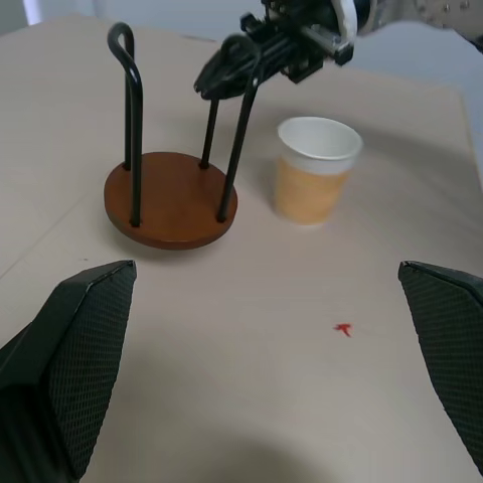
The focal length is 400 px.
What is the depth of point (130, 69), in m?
0.232
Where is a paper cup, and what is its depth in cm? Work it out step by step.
Pixel: (322, 148)
Edge pixels: (316, 223), (321, 118)
Span in pixels = √((321 - 316)² + (223 - 118)²) = 105 px
Actual span ≈ 9.6 cm
Distance from the camera = focal length · actual span / span in pixels = 400 · 9.6 / 105 = 36.6 cm
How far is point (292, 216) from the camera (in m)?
0.372
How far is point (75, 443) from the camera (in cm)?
6.8
